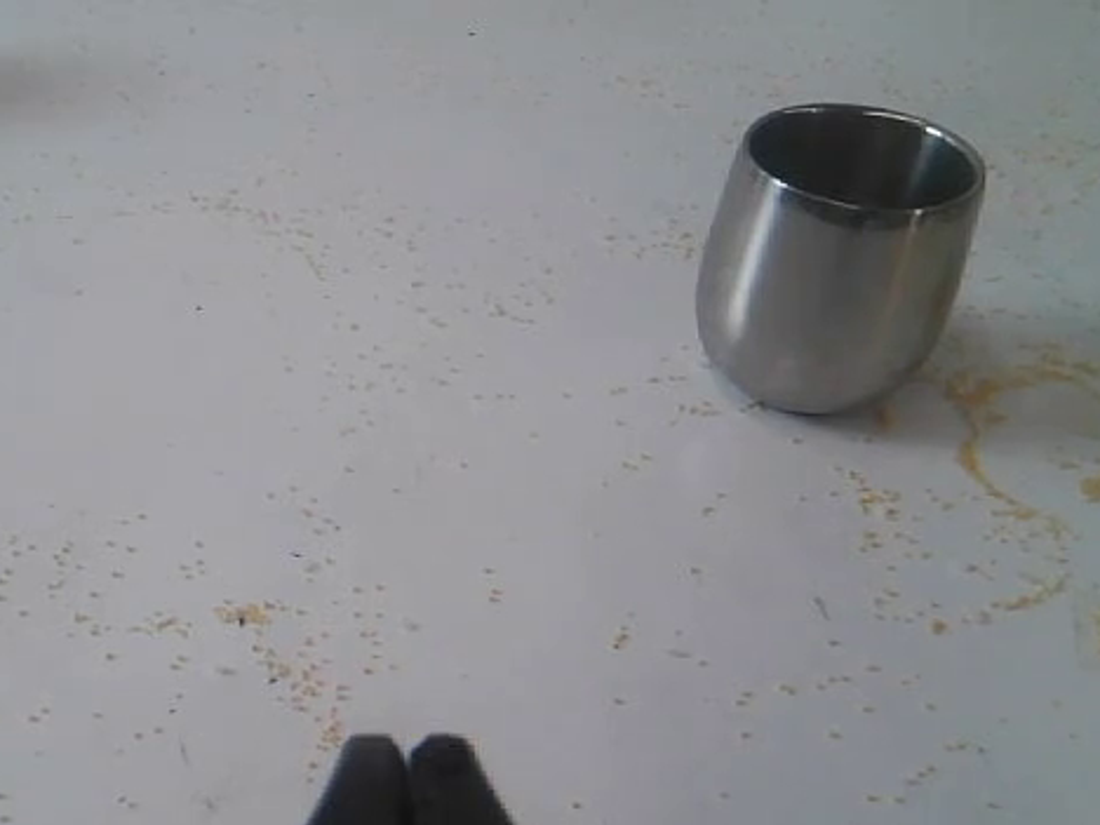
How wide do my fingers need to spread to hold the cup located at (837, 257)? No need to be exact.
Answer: 7 centimetres
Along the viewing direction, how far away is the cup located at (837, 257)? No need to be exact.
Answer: 32 centimetres
